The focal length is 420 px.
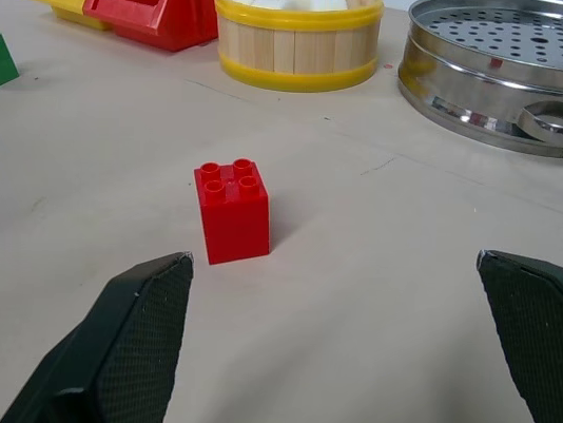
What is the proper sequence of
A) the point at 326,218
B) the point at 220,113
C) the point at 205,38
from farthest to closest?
the point at 205,38
the point at 220,113
the point at 326,218

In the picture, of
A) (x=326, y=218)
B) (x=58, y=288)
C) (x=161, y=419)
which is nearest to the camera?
(x=161, y=419)

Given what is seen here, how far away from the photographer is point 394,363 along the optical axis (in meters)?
0.155

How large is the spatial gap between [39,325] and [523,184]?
272mm

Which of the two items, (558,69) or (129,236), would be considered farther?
(558,69)

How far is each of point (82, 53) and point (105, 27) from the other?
0.073m

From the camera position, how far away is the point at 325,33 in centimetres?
35.7

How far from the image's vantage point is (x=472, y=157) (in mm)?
284

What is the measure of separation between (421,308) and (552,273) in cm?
10.6

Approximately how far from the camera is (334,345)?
163 mm

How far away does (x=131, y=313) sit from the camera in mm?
68

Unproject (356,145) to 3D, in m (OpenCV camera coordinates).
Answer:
(0.053, -0.047, 0.297)

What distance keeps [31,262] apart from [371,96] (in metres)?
0.290

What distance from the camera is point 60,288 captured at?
18.9cm

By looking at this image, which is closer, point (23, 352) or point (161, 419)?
point (161, 419)

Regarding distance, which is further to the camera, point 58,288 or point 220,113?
point 220,113

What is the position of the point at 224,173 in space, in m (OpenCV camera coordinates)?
(-0.027, -0.018, 0.202)

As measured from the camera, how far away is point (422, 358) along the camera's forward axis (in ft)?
0.510

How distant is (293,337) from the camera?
0.549ft

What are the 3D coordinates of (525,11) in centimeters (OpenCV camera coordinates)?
(24.7, -20.3, 41.7)

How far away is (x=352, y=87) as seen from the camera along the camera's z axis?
0.388m

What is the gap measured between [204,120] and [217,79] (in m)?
0.088

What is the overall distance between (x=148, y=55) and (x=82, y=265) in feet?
1.010
